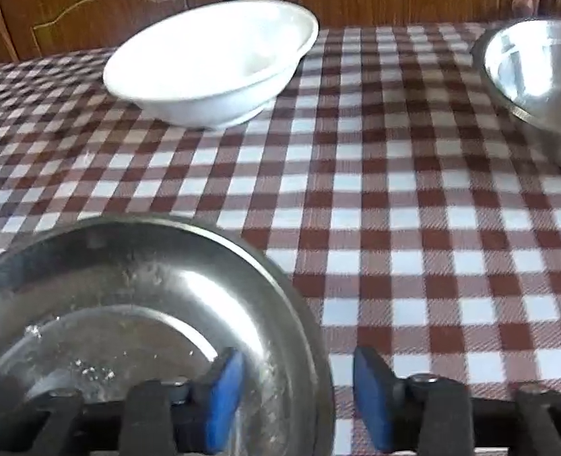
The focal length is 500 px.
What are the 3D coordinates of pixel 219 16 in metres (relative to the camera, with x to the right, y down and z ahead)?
(-0.049, -0.170, 0.376)

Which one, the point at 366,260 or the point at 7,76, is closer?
the point at 366,260

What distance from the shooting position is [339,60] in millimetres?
389

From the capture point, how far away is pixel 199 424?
86mm

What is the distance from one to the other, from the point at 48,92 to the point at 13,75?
0.445ft

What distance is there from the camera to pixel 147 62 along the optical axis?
1.164 feet

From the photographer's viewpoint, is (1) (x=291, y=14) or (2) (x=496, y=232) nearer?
(2) (x=496, y=232)

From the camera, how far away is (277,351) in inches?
6.29

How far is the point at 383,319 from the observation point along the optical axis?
0.21 meters

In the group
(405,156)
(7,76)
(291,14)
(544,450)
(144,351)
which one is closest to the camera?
(544,450)

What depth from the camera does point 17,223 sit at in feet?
0.98

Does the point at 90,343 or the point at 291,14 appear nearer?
the point at 90,343

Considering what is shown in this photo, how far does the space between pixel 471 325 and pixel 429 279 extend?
0.103 ft

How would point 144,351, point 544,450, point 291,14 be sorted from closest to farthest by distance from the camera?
point 544,450 → point 144,351 → point 291,14

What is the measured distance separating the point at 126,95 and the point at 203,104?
0.162ft

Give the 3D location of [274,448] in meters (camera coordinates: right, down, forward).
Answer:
(-0.002, 0.065, 0.139)

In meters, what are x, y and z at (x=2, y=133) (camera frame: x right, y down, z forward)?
(-0.252, -0.087, 0.399)

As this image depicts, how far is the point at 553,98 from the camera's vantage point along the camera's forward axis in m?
0.30

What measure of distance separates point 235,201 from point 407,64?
0.19 metres

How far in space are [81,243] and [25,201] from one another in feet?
0.49

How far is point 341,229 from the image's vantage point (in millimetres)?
255

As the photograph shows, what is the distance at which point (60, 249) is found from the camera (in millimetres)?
201

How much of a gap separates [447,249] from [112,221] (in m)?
0.15
